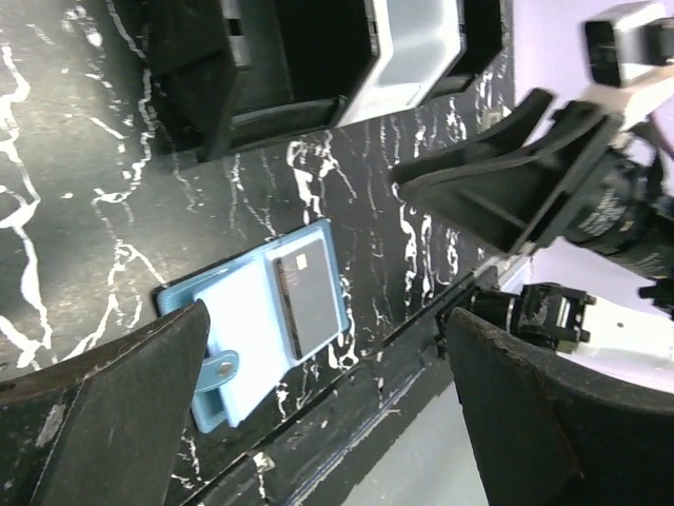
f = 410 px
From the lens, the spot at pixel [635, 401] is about 6.2 centimetres away.
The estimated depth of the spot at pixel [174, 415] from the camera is 11.6 centimetres.
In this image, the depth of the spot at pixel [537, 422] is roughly 8.0 centimetres.
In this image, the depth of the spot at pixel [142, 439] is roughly 9.7 centimetres.
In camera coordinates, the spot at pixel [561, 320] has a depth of 49.2 centimetres.
